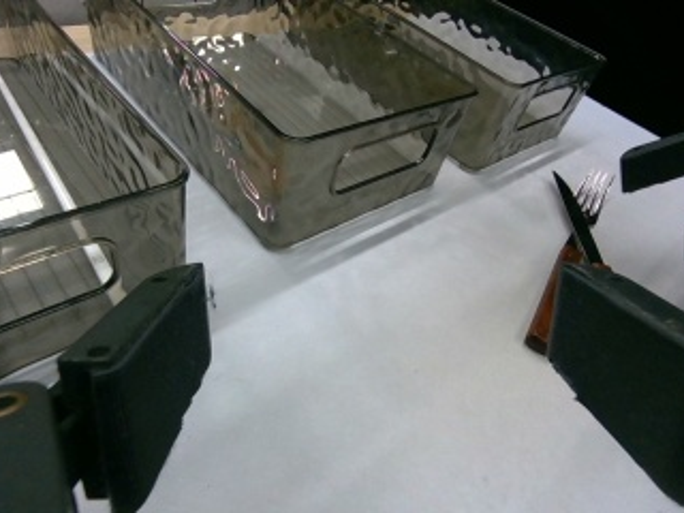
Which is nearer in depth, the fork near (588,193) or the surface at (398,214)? surface at (398,214)
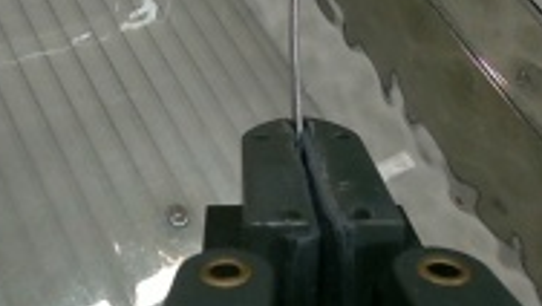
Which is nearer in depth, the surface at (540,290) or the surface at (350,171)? surface at (350,171)
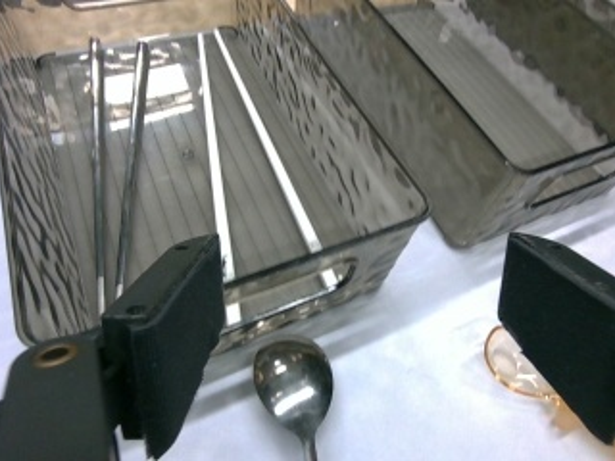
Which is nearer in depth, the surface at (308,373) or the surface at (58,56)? surface at (308,373)
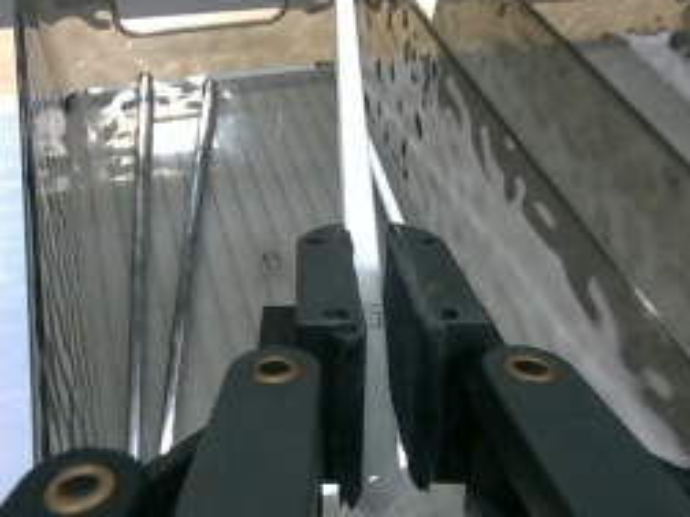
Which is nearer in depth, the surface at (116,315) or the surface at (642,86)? surface at (116,315)
